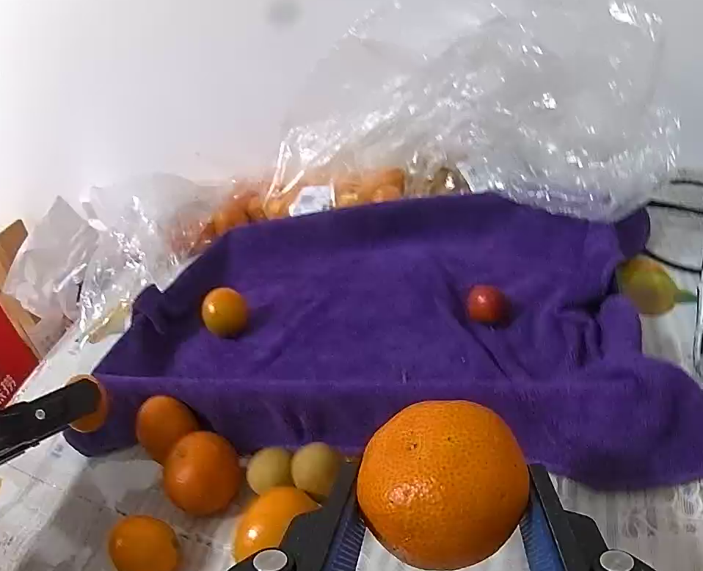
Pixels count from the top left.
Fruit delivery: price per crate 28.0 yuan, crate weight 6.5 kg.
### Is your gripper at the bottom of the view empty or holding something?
It is holding an orange fruit between its jaws.

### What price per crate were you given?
28.0 yuan

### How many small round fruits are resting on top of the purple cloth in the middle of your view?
Two

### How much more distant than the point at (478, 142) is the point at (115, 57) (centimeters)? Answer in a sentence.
That's about 22.5 centimetres.

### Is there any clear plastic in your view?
Yes, there is.

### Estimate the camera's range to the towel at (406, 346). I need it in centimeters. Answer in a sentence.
I'd say 25.0 centimetres.

